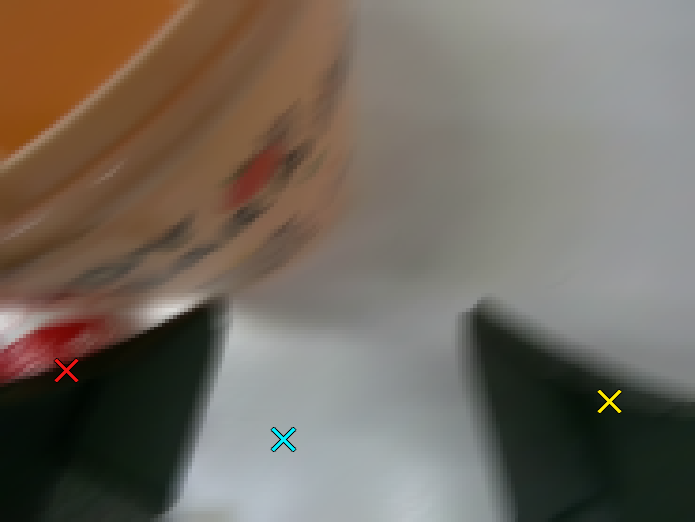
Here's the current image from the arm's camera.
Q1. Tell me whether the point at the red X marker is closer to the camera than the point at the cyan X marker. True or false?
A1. true

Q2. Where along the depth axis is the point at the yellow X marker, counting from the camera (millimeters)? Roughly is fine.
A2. 67 millimeters

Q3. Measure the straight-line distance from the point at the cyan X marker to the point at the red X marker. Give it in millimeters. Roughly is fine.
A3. 225 millimeters

